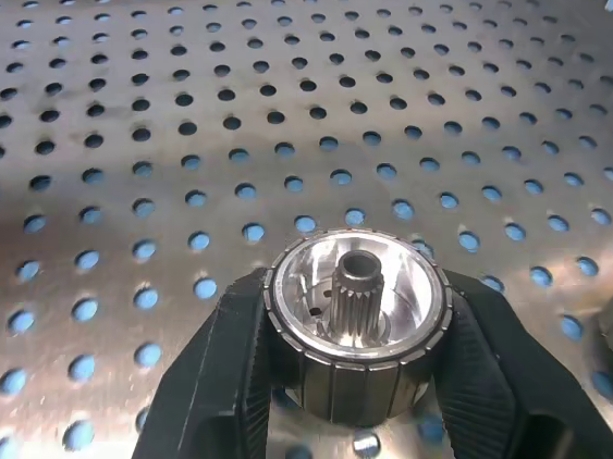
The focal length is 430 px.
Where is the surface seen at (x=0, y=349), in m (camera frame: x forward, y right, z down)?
(0.112, -0.082, 0.032)

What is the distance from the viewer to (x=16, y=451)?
3.87 inches

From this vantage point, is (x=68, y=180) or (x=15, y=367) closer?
(x=15, y=367)

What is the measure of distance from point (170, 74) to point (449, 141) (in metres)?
0.120

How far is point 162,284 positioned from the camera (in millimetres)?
126

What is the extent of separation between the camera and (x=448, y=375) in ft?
0.261

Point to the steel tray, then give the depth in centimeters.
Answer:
[117,102], 17.2 centimeters

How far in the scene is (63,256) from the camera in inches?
5.10

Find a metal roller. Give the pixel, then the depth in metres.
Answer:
[351, 286], 0.076 metres

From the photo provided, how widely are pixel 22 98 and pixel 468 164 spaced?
179mm

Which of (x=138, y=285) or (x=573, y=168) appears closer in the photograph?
(x=138, y=285)

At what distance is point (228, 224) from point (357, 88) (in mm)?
88

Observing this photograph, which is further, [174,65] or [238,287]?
[174,65]

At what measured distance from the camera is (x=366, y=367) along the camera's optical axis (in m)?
0.074

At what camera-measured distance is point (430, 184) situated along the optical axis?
0.508ft

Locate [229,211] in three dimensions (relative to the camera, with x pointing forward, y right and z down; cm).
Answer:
(14.4, -2.6, -0.6)

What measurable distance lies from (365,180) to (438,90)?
0.065m

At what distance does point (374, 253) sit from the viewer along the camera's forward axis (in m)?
0.089

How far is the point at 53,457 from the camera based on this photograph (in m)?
0.098
